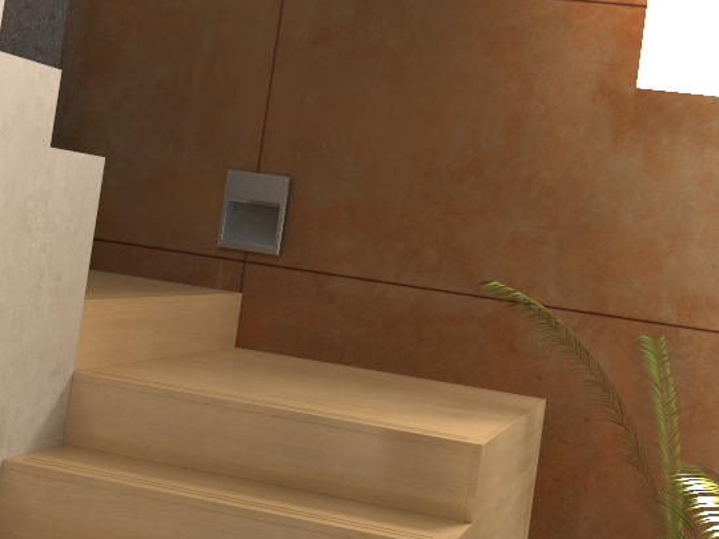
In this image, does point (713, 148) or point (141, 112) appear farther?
point (141, 112)

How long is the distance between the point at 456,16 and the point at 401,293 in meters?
0.91

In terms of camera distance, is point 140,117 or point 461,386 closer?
point 461,386

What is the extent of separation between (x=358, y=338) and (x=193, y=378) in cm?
81

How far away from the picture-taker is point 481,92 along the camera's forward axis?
3738mm

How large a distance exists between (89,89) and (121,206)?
429 mm

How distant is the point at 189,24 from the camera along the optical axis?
4.04 m

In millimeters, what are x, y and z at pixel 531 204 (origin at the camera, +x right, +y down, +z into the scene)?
(543, -205, 3689)

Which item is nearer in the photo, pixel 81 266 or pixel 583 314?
pixel 81 266

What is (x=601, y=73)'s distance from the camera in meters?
3.62

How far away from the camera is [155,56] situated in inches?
161

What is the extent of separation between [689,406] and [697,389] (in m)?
0.06

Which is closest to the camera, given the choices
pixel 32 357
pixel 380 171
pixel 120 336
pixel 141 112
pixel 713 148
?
pixel 32 357

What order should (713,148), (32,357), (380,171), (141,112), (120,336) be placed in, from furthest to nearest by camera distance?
(141,112) > (380,171) > (713,148) > (120,336) > (32,357)

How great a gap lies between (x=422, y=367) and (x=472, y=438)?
101 centimetres

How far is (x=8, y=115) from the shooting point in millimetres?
2602

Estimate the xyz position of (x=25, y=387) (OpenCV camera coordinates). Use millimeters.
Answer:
(-771, 272, 2842)

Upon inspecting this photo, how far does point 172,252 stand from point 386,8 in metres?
1.09

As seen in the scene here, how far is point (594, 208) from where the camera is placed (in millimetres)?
3631

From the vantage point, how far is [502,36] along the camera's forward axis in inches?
146

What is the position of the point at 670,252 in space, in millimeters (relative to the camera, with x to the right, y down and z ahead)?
(952, -51, 3561)

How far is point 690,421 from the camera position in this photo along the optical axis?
3.54 metres

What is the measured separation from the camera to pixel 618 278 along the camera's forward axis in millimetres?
3607
